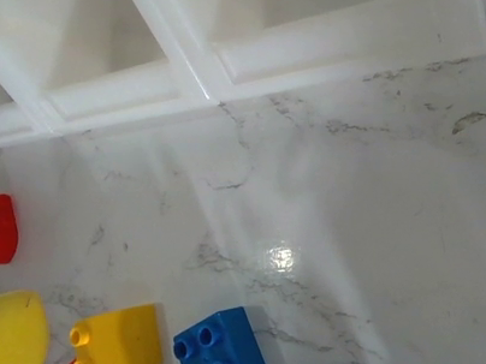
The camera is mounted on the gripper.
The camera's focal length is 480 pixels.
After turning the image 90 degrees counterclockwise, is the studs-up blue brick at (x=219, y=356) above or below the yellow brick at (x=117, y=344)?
Above
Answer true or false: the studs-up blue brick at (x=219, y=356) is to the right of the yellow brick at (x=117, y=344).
True
